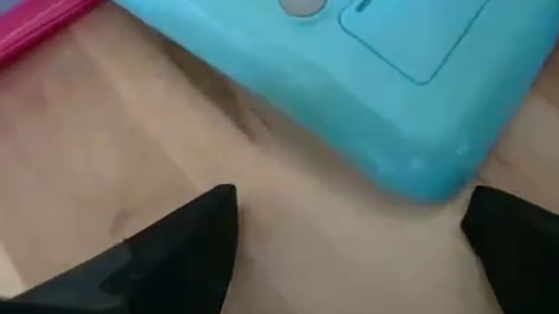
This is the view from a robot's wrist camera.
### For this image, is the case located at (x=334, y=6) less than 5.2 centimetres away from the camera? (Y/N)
N

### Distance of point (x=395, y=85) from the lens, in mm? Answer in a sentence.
The distance between the lens and point (x=395, y=85) is 100 millimetres.

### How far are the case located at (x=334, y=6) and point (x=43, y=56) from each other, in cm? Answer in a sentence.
The real-world distance between the case located at (x=334, y=6) and point (x=43, y=56) is approximately 8.5 centimetres.

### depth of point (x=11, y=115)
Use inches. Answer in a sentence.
The depth of point (x=11, y=115) is 5.0 inches.

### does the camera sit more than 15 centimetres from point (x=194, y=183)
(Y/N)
N

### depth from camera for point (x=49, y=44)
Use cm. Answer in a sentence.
From the viewpoint of this photo, point (x=49, y=44) is 13.4 centimetres away.

